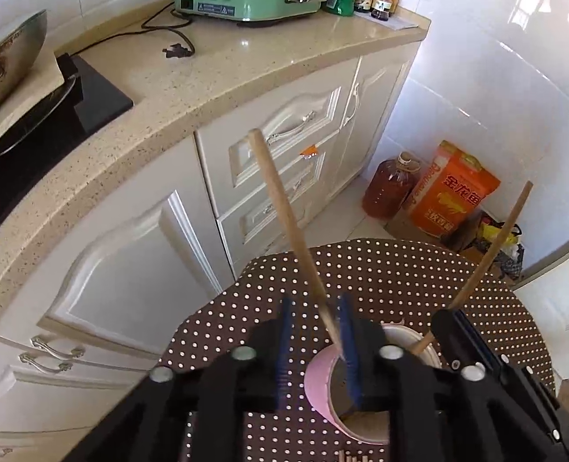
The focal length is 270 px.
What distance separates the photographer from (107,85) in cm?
29.4

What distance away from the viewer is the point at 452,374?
0.07m

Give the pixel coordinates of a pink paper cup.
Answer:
(319, 383)

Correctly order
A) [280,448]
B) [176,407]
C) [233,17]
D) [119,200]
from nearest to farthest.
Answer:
[176,407] → [280,448] → [119,200] → [233,17]

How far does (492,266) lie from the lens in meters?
0.73

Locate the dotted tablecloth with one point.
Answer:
(399, 273)

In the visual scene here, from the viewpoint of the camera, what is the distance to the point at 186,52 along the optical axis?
306 millimetres

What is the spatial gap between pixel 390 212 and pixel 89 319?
1.07 meters

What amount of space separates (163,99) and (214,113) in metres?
0.07

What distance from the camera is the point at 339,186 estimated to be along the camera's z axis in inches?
40.25

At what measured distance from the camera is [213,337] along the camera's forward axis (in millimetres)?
238

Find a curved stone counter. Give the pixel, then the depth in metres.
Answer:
(232, 70), 0.321 metres

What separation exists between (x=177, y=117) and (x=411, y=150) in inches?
36.70

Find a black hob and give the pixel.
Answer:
(46, 123)

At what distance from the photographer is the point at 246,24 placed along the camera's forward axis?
16.07 inches

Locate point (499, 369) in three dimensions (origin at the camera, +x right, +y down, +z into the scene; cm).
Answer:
(10.9, 7.3, 9.4)

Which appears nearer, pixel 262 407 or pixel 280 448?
pixel 262 407

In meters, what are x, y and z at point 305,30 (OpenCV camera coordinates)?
(0.030, -0.392, 0.425)

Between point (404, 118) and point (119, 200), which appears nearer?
point (119, 200)

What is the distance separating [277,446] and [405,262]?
0.786 feet

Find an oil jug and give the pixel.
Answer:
(392,189)

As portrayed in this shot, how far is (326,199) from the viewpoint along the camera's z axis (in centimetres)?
100.8

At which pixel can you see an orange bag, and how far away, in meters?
[457,193], 0.841 meters
